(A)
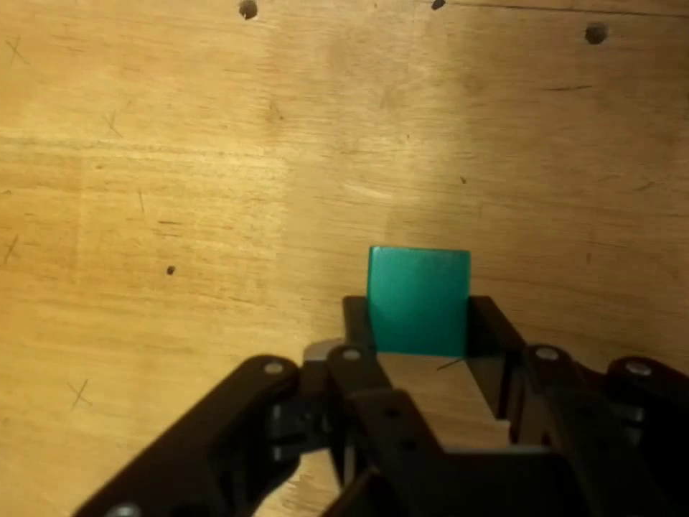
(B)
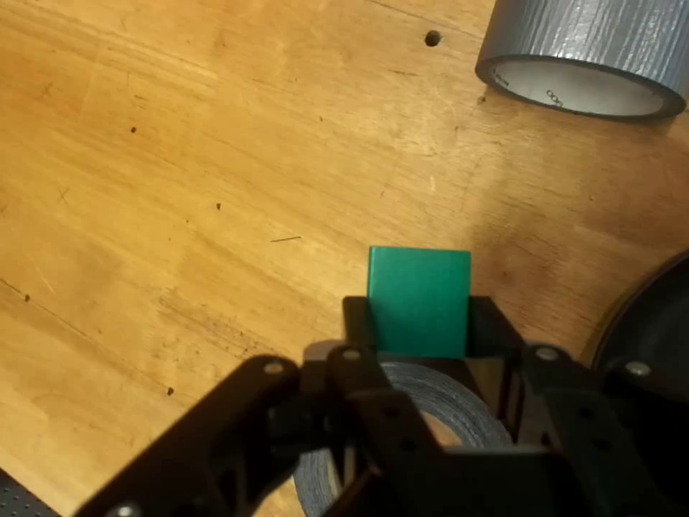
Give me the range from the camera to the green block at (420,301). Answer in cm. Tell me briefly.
The depth is 16.7 centimetres.
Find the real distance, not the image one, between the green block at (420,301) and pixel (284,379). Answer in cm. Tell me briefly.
Roughly 6.5 centimetres in a straight line.
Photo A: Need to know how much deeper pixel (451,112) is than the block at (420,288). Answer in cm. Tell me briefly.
7.7 centimetres farther.
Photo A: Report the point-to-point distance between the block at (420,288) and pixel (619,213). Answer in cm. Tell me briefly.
Roughly 12.3 centimetres.
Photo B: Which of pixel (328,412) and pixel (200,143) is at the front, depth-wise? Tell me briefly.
The closer one is pixel (328,412).
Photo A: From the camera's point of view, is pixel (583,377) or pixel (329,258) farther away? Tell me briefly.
Pixel (329,258), it's more distant.
